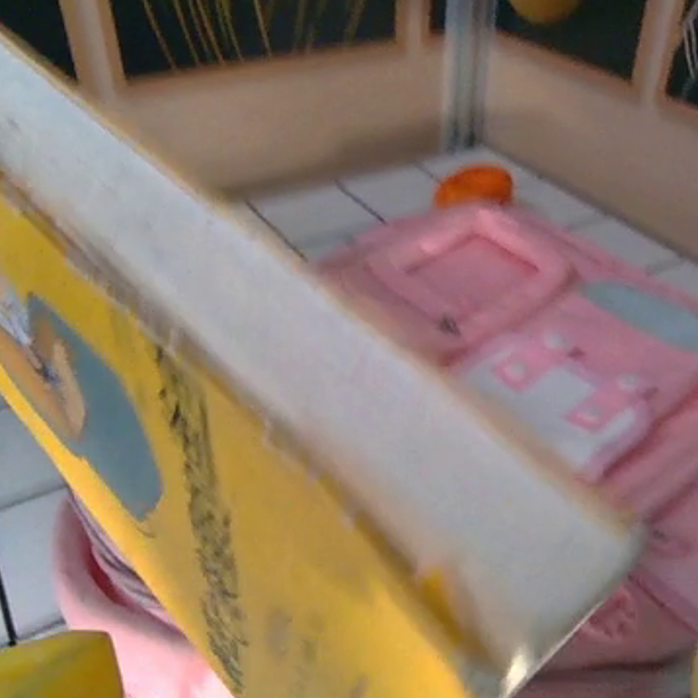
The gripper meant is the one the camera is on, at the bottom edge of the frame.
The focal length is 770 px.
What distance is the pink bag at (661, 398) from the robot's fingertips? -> 39.3 centimetres
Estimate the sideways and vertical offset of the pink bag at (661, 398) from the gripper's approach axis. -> right: 15.9 centimetres, then down: 13.7 centimetres
